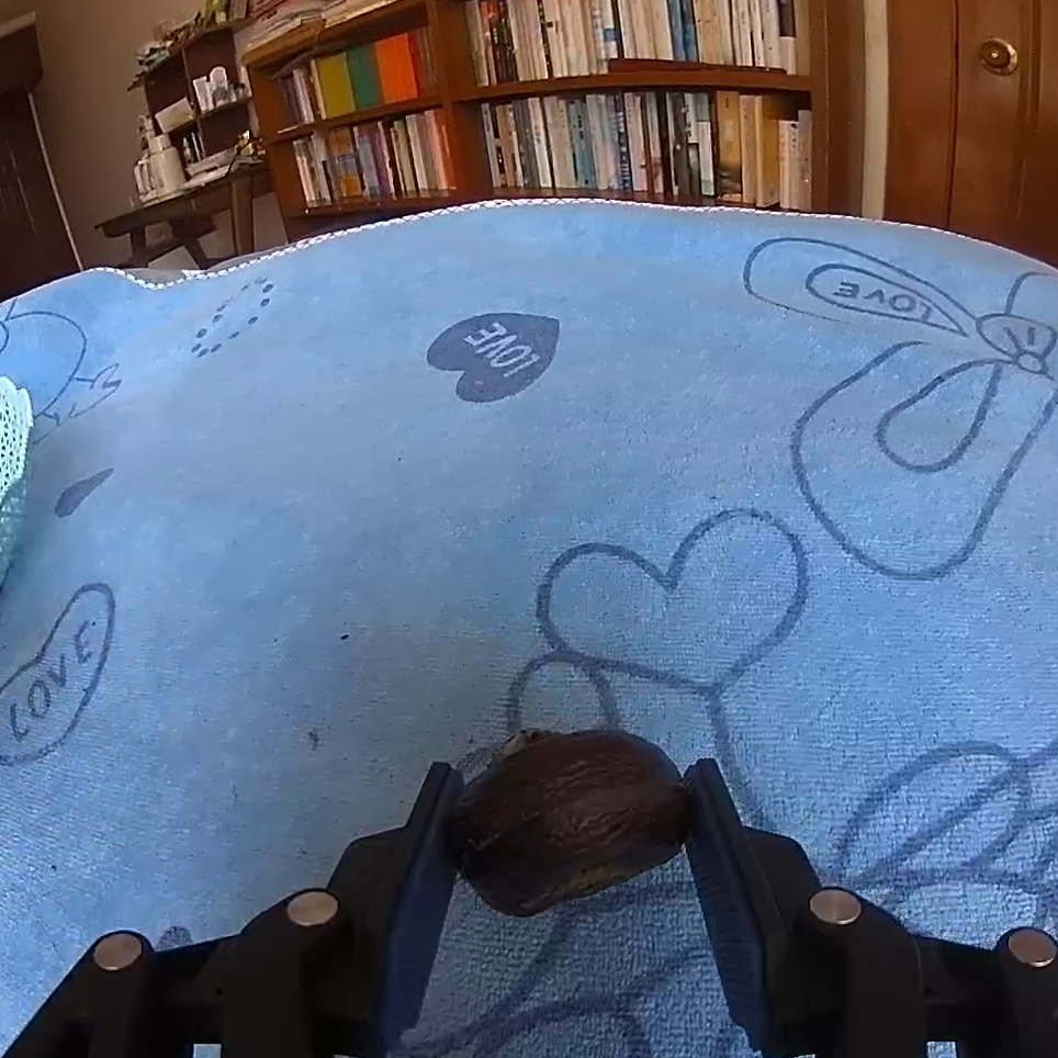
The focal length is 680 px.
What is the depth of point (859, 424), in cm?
22.6
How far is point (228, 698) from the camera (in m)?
0.18
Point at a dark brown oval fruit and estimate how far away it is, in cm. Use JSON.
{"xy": [564, 815], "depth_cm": 9.7}
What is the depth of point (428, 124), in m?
1.29
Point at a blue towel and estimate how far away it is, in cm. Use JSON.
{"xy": [881, 519], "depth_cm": 19.3}
